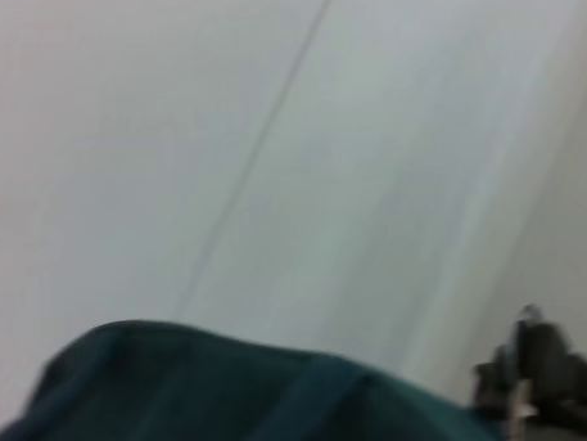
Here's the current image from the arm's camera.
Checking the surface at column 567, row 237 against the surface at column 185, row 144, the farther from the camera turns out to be the surface at column 567, row 237.
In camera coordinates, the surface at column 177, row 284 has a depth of 64.9 cm.
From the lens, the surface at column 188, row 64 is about 56.5 cm away.
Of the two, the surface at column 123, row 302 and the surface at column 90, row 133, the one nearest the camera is the surface at column 90, row 133.
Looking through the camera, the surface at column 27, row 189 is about 48.6 cm away.
